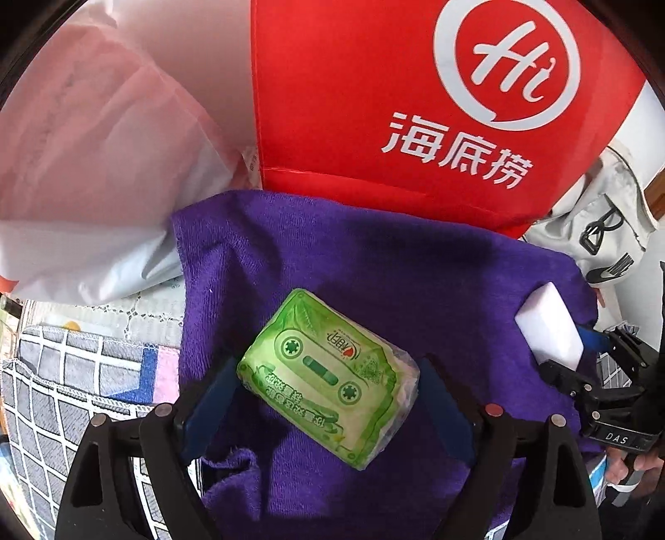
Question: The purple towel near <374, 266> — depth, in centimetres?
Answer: about 16.6 centimetres

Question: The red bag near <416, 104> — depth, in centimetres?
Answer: about 8.9 centimetres

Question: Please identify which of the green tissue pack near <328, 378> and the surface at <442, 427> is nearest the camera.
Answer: the surface at <442, 427>

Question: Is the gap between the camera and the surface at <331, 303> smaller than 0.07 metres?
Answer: no

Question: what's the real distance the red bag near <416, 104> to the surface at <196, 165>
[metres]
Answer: about 0.115 metres

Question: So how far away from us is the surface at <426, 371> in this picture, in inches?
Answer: about 3.7 inches

